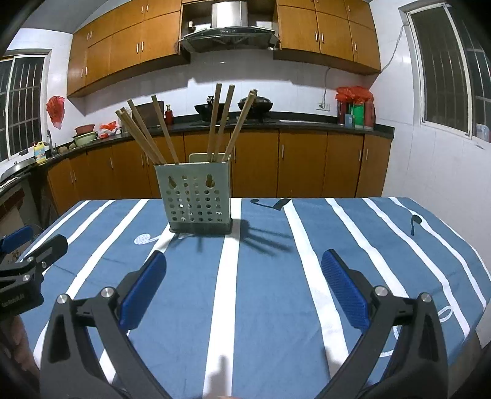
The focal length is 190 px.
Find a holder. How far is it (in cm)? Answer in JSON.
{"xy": [195, 190], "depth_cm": 32.0}
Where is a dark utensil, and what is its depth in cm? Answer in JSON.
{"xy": [203, 110], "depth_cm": 147.6}
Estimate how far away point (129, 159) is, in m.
1.451
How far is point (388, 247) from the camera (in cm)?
28.9
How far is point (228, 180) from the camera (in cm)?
31.6
